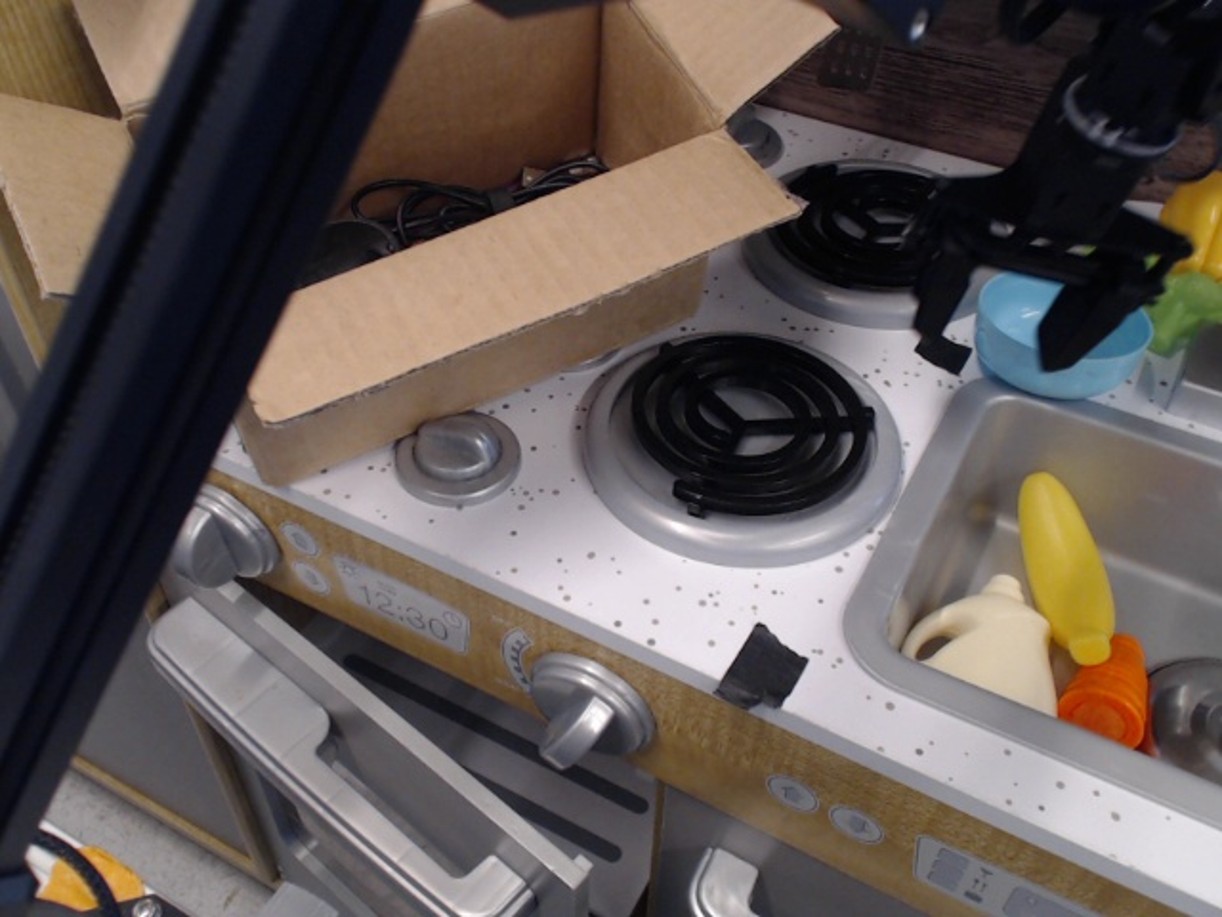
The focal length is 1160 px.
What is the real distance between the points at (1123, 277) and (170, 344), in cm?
38.5
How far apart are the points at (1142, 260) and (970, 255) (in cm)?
6.7
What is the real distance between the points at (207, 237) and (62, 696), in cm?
7.7
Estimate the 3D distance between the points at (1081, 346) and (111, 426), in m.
0.403
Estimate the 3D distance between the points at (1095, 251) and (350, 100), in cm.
37.9
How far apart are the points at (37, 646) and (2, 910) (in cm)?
5.2
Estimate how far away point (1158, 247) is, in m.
0.433
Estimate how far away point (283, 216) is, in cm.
16.0
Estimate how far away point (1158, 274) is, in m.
0.446
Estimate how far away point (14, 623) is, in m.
0.165
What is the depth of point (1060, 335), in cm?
47.4
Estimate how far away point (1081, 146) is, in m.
0.399
